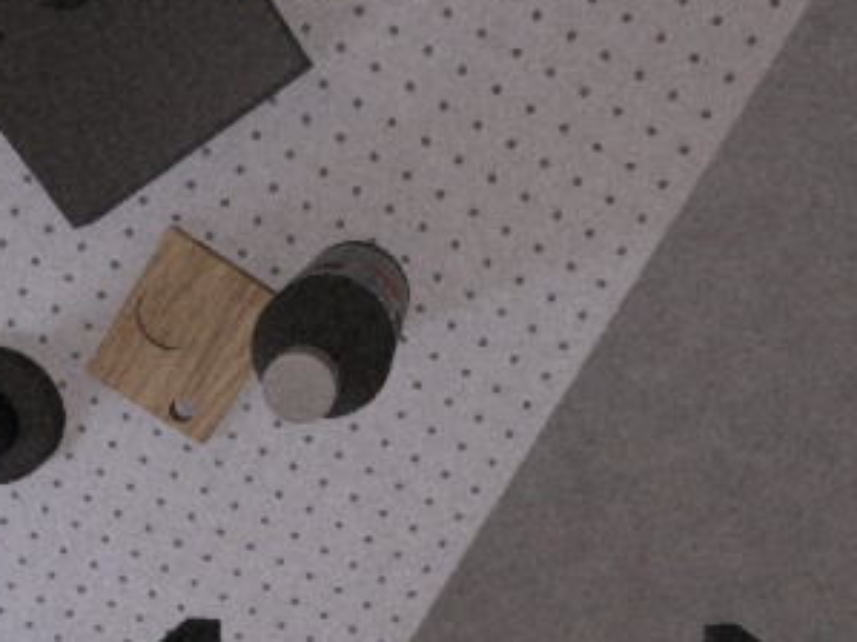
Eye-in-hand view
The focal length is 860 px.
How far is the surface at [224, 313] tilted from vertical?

about 90 degrees

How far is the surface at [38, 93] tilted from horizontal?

about 0 degrees

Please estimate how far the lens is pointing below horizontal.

about 77 degrees

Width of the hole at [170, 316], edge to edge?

about 4 centimeters

